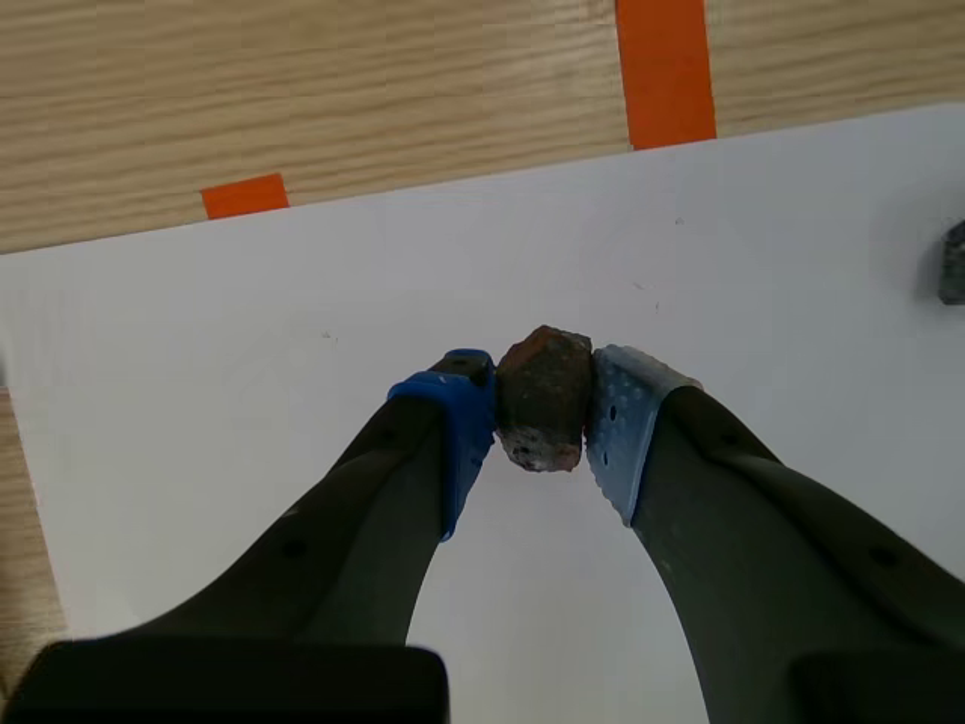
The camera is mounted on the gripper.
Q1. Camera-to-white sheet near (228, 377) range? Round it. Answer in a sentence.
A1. The depth is 6 inches.

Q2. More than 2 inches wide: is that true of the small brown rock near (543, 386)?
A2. No

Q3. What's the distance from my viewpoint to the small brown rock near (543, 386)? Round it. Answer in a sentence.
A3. The depth is 5 inches.

